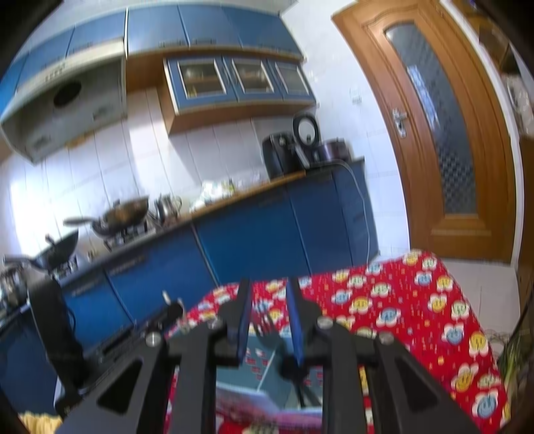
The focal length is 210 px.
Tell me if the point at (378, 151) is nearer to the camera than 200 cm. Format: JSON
{"estimate": true}
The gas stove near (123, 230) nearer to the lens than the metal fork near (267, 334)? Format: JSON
{"estimate": false}
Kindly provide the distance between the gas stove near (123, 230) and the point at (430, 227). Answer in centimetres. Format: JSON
{"estimate_cm": 174.3}
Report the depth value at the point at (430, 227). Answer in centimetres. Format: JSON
{"estimate_cm": 104.6}
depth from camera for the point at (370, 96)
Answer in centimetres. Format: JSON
{"estimate_cm": 102.4}
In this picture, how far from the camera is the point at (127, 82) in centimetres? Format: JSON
{"estimate_cm": 75.8}
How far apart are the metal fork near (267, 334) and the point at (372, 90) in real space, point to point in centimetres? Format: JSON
{"estimate_cm": 147.1}
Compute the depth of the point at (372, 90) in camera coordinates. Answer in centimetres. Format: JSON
{"estimate_cm": 97.5}
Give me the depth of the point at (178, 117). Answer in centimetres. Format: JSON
{"estimate_cm": 88.1}
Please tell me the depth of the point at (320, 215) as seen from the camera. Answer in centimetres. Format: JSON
{"estimate_cm": 108.7}
